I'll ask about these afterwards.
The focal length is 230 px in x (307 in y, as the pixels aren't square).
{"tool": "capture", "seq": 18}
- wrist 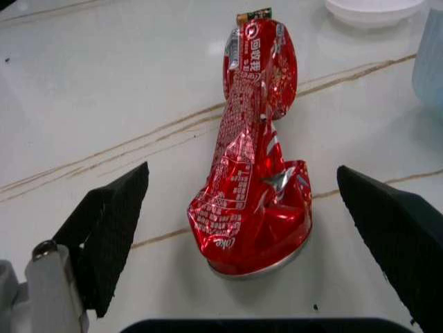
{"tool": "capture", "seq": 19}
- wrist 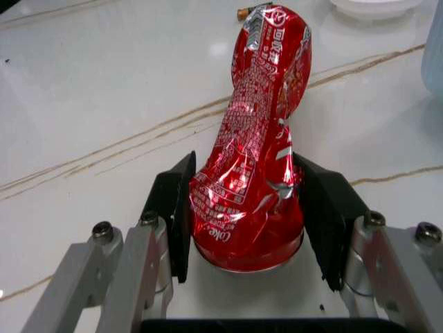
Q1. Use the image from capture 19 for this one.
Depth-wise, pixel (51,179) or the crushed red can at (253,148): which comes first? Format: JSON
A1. {"answer": "crushed red can at (253,148)"}

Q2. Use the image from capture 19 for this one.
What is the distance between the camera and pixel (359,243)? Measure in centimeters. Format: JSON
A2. {"answer_cm": 8.3}

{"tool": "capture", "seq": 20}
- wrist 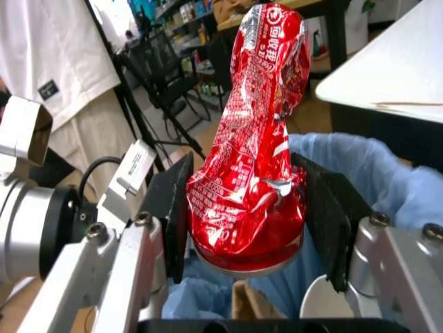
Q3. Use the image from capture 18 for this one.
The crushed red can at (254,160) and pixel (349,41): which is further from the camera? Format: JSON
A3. {"answer": "pixel (349,41)"}

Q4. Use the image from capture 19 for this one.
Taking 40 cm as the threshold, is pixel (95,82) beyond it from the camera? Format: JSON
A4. {"answer": false}

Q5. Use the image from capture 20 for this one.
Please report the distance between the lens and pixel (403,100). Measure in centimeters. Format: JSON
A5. {"answer_cm": 20.5}

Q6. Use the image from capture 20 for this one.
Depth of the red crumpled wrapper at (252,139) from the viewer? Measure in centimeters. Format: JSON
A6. {"answer_cm": 11.5}

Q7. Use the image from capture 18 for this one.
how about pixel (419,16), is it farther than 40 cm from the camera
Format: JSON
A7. {"answer": false}

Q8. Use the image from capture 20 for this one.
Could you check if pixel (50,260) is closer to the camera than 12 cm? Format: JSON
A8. {"answer": false}

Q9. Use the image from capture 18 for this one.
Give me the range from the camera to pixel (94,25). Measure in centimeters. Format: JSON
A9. {"answer_cm": 35.1}

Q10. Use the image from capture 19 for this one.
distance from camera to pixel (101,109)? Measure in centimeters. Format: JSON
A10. {"answer_cm": 21.9}

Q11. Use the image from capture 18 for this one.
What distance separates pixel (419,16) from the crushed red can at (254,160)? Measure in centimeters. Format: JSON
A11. {"answer_cm": 25.5}

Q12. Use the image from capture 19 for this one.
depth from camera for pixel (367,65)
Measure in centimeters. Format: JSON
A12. {"answer_cm": 19.4}

